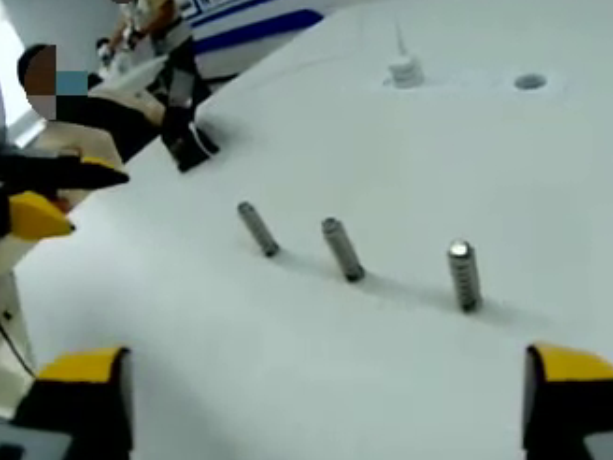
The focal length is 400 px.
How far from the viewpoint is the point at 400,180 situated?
36.2 cm

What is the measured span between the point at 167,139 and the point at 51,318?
39.1cm

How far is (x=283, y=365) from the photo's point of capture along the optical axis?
265mm

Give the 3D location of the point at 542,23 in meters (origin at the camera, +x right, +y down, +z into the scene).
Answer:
(0.396, -0.332, 0.500)

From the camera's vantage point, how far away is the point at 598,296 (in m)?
0.195

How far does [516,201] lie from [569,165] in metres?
0.064

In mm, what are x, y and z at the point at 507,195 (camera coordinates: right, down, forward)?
(164, -24, 291)

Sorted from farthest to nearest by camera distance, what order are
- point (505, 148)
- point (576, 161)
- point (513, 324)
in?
point (505, 148) → point (576, 161) → point (513, 324)

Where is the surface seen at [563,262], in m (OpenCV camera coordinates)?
(0.172, 0.029, 0.225)

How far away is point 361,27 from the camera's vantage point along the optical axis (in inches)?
32.46

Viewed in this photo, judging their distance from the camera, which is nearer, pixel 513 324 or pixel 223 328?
pixel 513 324

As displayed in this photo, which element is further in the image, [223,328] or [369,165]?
[369,165]

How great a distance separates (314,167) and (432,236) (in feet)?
0.611

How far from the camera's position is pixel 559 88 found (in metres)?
0.358

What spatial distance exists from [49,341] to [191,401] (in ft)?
0.832

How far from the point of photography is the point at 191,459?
0.755 feet

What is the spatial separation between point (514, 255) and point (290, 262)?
0.183 meters

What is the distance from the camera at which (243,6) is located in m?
2.896

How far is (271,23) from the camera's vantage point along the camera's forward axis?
2867mm

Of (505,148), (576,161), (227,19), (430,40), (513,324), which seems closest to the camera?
(513,324)

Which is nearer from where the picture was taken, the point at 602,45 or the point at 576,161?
the point at 576,161

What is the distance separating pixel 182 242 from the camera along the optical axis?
43.4cm

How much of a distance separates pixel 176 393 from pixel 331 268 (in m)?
0.162
